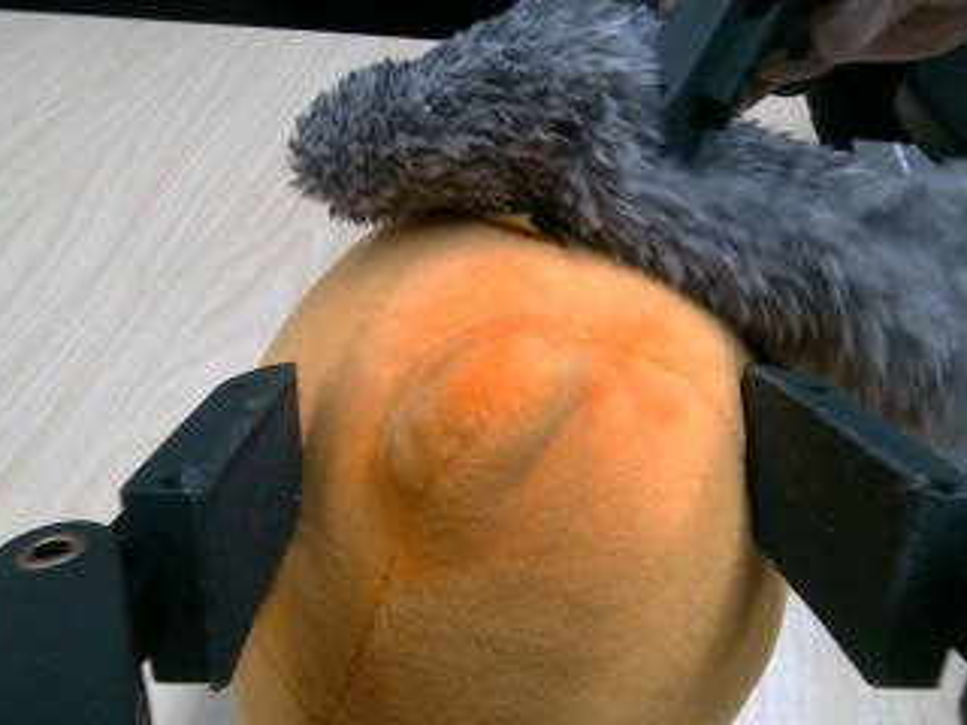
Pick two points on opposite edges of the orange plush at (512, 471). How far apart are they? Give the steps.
Actual size ≈ 5.8 cm
Endpoints: (306, 471), (741, 471)
Apparent size = 741 - 306 = 435 px
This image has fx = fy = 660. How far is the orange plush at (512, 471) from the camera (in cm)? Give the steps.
Distance = focal length * actual size / apparent size = 660 * 5.8 / 435 = 8.8 cm
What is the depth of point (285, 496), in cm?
8.7
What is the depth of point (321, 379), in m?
0.094
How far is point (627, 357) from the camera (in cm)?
9.4
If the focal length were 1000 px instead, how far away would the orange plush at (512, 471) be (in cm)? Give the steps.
Distance = focal length * actual size / apparent size = 1000 * 5.8 / 435 = 13.3 cm
